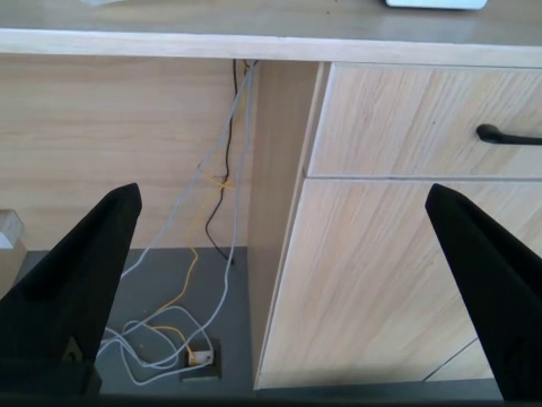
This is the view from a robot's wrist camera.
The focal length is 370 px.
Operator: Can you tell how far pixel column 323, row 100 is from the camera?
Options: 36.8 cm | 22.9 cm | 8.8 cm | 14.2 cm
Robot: 36.8 cm
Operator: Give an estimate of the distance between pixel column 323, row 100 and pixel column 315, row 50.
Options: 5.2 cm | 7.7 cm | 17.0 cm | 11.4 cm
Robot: 5.2 cm
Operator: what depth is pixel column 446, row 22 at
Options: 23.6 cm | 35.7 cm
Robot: 35.7 cm
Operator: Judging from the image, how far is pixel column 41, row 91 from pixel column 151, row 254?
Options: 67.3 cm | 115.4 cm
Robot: 67.3 cm
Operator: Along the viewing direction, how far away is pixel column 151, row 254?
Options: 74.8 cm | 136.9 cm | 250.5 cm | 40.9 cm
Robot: 136.9 cm
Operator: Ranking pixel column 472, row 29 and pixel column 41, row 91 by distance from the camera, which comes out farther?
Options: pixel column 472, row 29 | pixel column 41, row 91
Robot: pixel column 41, row 91
